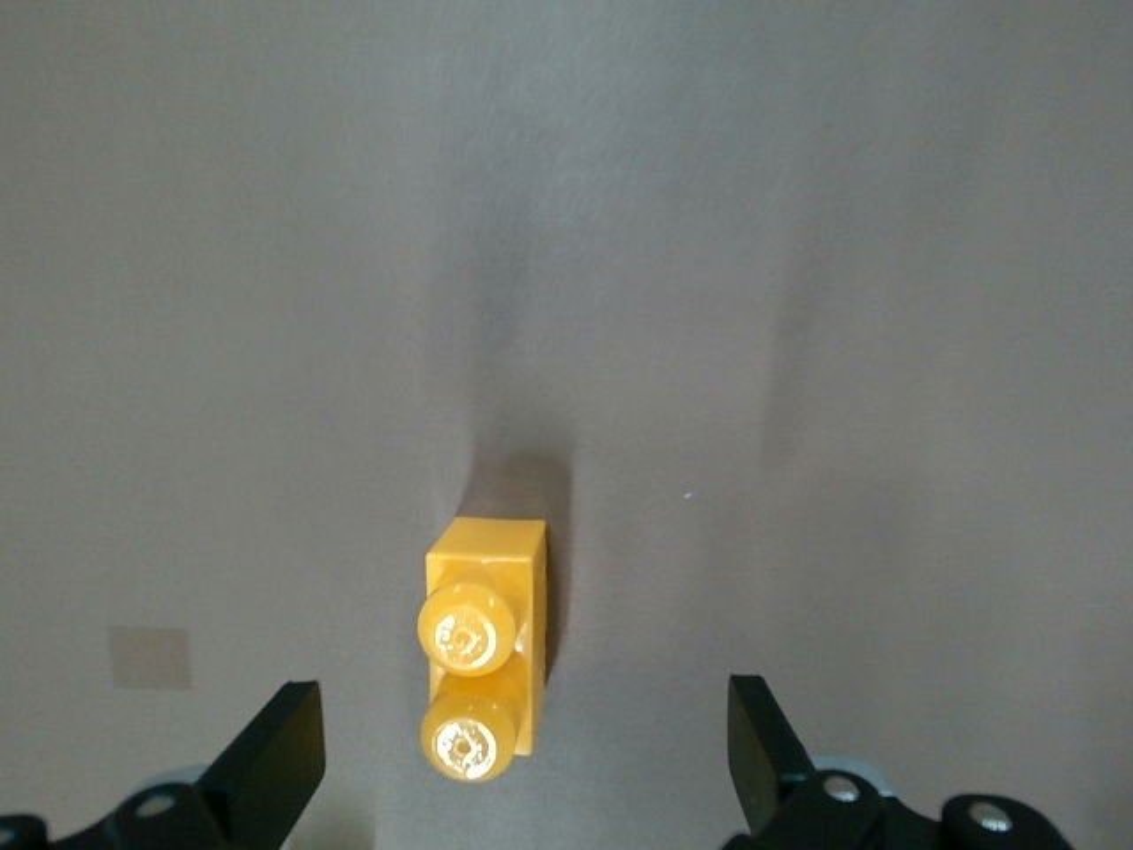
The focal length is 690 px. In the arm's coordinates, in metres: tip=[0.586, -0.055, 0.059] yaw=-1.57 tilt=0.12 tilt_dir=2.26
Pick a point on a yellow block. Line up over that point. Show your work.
Yellow block: pixel (482, 624)
Spot straight below the gripper: (550, 616)
Offset right in the image ≈ -0.014 m
Offset up in the image ≈ 0.010 m
Image right, in the arm's axes = (cos(yaw), sin(yaw)) = (cos(-1.57), sin(-1.57)) = (0.001, -1.000)
Image up, in the arm's axes = (-sin(yaw), cos(yaw)) = (1.000, 0.001)
Move = offset right * image right + offset up * image up = -0.014 * (0.001, -1.000) + 0.010 * (1.000, 0.001) = (0.010, 0.014) m
New position = tip + move = (0.586, -0.055) + (0.010, 0.014) = (0.596, -0.041) m
Length of the move = sqrt(0.010^2 + 0.014^2) = 0.017 m
Lined up already (within 0.02 m)? 0.017 < 0.02, so yes
